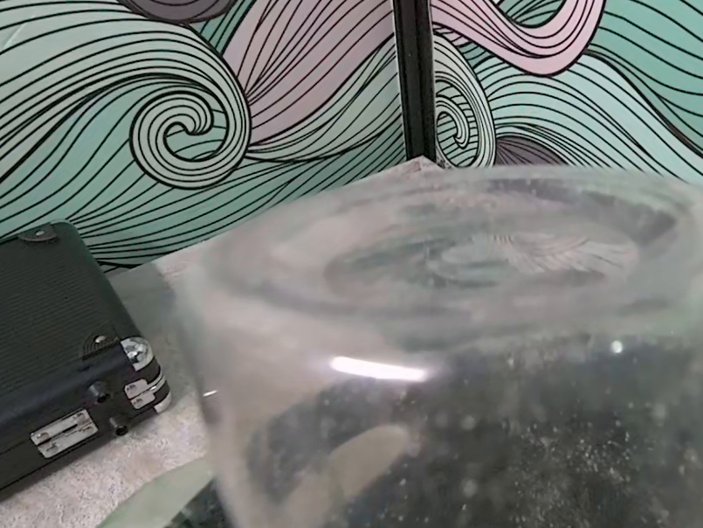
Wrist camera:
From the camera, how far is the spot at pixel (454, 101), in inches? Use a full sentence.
The distance from the camera to the spot at pixel (454, 101) is 26.7 in.

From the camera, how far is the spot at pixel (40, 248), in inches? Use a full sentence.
The distance from the camera to the spot at pixel (40, 248) is 21.8 in.

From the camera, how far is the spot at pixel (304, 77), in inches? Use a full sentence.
The distance from the camera to the spot at pixel (304, 77) is 25.6 in.

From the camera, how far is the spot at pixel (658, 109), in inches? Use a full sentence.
The distance from the camera to the spot at pixel (658, 109) is 17.4 in.

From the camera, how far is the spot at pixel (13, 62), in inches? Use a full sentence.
The distance from the camera to the spot at pixel (13, 62) is 21.6 in.

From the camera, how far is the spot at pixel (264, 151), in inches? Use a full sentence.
The distance from the camera to the spot at pixel (264, 151) is 26.4 in.

